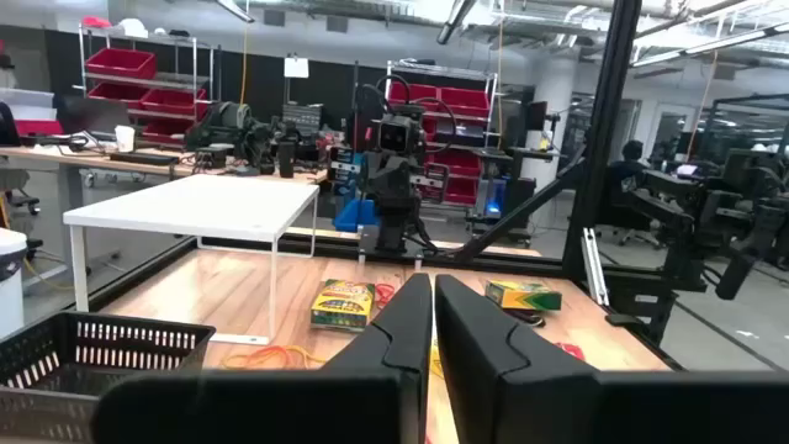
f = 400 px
From where the fingers are now, what move reaches the black basket at pixel <67, 357>? Give all three directions. In mm, please.
=> 330 left, 194 down and 217 forward
